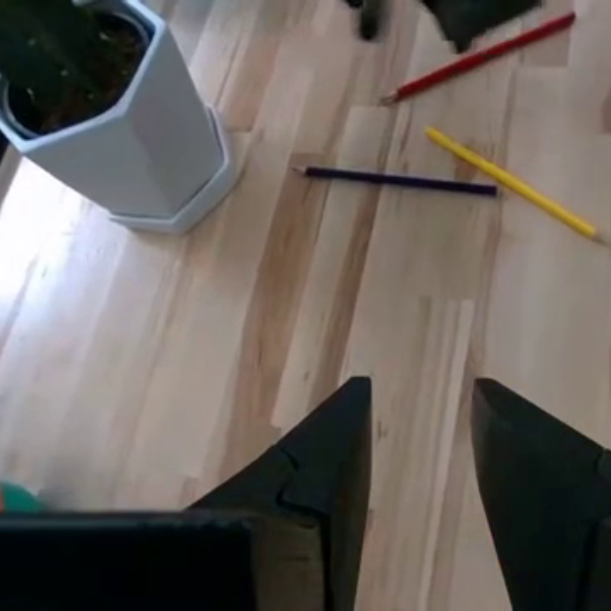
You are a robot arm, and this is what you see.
If this photo were flipped vertically, top to bottom, would the dark pencil located at x=318, y=172 be on the left or right side of the yellow stick located at x=457, y=150?
A. right
B. left
B
Which side of the dark pencil located at x=318, y=172 needs a block so the yellow stick located at x=457, y=150 can't slide sideways into it, left or right, from the camera's view?
A. right
B. left
A
Bucketing x into two bins where bin 0 is the right half, which does the thin red pencil located at x=408, y=92 fall in, column 0 or column 1?
A. column 1
B. column 0
B
A puck slides from the thin red pencil located at x=408, y=92 horizontally toward the right border of the image. Will it go over the image's central vertical line?
A. no
B. yes
A
